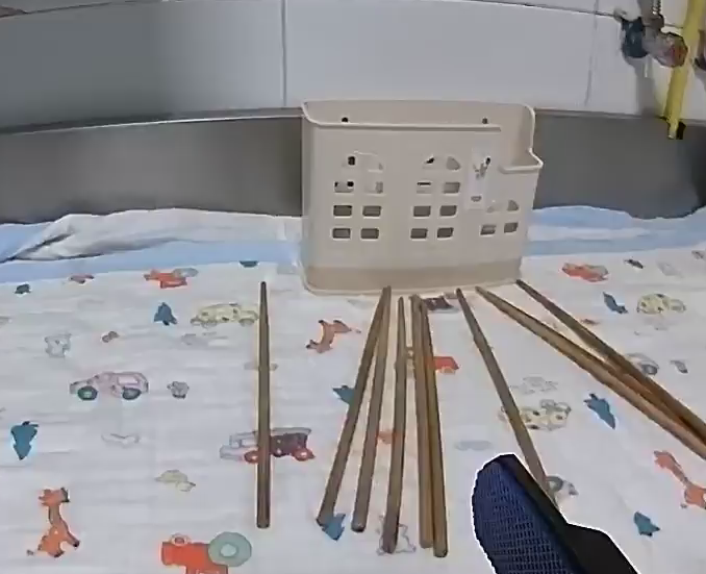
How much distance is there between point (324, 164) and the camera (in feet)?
1.523

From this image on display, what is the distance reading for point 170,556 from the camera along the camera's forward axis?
0.960ft

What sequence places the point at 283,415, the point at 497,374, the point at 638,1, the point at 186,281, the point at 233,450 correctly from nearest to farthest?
1. the point at 233,450
2. the point at 283,415
3. the point at 497,374
4. the point at 186,281
5. the point at 638,1

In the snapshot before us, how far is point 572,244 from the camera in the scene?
2.071 feet

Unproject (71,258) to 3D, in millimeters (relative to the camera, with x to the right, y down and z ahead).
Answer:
(-251, -25, 535)

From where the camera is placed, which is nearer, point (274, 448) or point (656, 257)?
point (274, 448)

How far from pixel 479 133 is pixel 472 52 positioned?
0.573 ft

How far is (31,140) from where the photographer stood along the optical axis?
510 millimetres

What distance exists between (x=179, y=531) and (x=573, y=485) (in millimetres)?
227

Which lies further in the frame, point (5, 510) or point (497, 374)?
point (497, 374)

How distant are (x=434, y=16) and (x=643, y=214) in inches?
13.70

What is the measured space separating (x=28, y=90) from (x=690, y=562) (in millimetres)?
629

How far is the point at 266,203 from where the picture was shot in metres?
0.595

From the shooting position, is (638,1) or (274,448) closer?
(274,448)

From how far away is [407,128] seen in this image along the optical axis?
455 millimetres

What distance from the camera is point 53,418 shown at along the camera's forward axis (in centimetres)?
36.6

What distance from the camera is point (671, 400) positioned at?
16.32 inches

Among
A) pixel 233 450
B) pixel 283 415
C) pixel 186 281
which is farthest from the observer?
pixel 186 281

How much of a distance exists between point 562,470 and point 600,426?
52 mm

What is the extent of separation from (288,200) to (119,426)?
0.978 ft

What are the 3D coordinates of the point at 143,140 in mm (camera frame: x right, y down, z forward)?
(-183, -131, 537)

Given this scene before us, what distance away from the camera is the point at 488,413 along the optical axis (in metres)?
0.411

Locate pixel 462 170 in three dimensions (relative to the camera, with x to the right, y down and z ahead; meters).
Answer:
(0.086, -0.088, 0.484)
